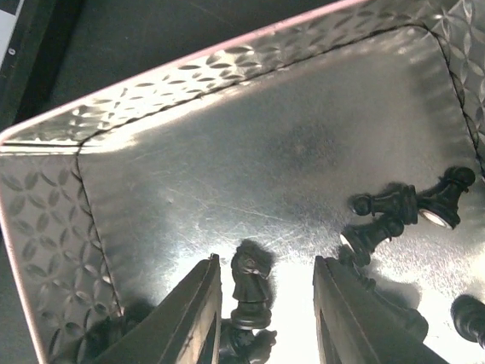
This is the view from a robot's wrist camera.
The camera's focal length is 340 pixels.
- Ignoring left-right and up-down, how far ahead of the fingers along the gripper's pointing direction is the pawn seen at column 476, row 320 in millimetres?
- 15 mm.
- Side offset from my fingertips to the pawn seen at column 476, row 320 in millimetres?
- Right: 79 mm.
